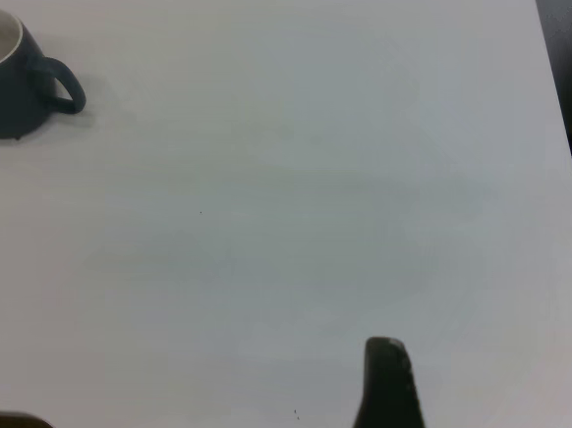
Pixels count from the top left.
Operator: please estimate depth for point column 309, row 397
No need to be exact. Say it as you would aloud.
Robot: Forty-six centimetres
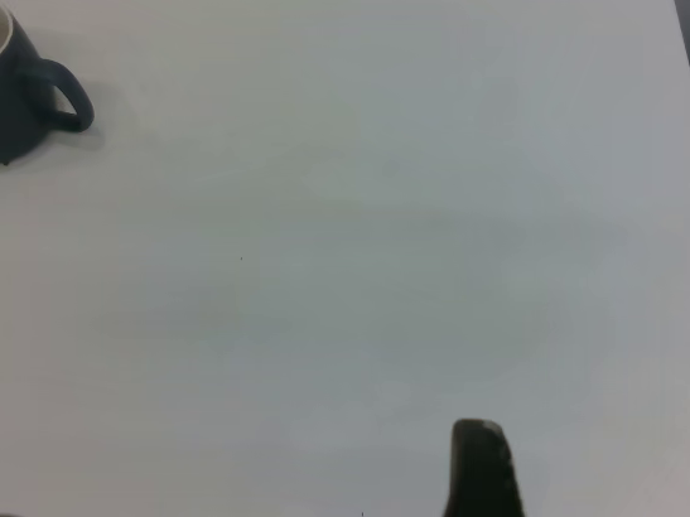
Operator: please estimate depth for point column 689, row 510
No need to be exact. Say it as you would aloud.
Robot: Forty-six centimetres
